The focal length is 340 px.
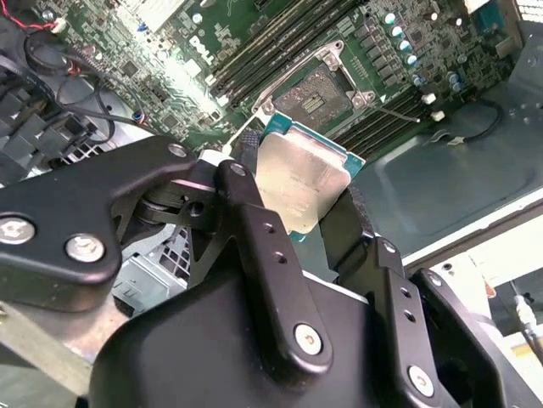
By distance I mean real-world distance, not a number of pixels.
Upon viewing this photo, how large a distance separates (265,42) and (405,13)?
0.120 meters

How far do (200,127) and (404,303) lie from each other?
0.290 meters

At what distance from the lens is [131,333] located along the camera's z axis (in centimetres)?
5.5

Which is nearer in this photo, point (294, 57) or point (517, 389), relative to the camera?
point (517, 389)

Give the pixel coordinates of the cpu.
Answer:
(300, 183)

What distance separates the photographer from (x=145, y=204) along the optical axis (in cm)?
9.9

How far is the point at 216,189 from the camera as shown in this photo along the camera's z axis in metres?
0.104

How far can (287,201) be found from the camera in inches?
5.91

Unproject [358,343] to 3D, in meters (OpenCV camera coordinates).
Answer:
(0.020, 0.033, 0.077)

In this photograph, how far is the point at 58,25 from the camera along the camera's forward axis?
28.6 cm

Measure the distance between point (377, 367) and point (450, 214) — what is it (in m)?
0.204

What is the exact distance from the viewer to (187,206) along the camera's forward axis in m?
0.102

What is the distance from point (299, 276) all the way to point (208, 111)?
0.929 feet

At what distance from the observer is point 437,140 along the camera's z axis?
0.318 metres

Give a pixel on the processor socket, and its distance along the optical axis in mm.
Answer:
(327, 89), 313 mm

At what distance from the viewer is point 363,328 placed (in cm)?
8.3

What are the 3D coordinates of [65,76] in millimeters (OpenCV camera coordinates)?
(-185, -114, 302)

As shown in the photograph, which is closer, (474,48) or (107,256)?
(107,256)

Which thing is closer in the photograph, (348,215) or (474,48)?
(348,215)
